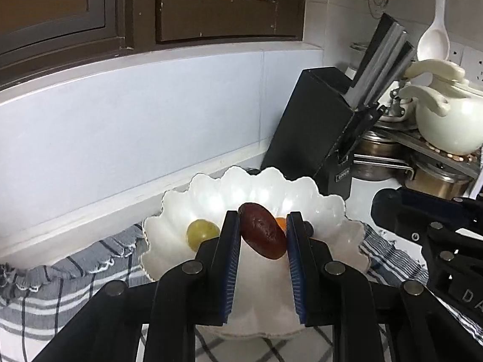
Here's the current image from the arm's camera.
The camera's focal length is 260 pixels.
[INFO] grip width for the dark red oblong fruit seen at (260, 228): 2 centimeters
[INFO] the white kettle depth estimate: 34 centimeters
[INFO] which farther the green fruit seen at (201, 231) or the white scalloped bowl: the green fruit
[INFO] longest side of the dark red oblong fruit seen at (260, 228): 3 centimeters
